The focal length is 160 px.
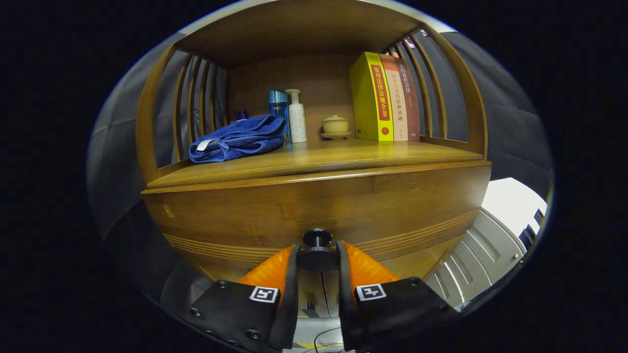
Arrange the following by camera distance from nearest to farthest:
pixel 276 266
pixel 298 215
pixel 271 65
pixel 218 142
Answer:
1. pixel 276 266
2. pixel 298 215
3. pixel 218 142
4. pixel 271 65

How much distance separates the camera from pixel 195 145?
236 millimetres

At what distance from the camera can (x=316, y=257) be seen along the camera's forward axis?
111mm

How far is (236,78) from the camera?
0.404m

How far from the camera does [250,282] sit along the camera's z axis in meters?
0.074

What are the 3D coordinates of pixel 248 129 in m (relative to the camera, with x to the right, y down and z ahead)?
(-0.128, -0.113, 0.259)

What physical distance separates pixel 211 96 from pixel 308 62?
0.346 metres

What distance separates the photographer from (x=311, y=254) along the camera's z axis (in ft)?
0.363

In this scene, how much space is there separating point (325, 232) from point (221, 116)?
50.3 centimetres

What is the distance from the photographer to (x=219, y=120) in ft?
1.290

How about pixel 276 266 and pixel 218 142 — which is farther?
pixel 218 142

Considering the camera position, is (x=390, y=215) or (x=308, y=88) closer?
(x=390, y=215)

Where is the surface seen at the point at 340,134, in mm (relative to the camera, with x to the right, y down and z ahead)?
(58, -148, 408)

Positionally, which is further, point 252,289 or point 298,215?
point 298,215

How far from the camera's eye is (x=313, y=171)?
0.136 m

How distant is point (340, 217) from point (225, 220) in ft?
0.368

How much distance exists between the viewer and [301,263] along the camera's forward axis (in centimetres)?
11.2

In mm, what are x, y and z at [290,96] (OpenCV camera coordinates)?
(-84, -301, 419)

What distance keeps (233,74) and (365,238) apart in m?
0.682

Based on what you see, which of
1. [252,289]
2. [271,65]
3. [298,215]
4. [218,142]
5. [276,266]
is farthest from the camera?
[271,65]

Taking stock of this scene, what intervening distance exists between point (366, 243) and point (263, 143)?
22.4 cm

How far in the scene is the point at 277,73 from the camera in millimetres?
412

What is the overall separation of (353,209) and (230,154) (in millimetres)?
211
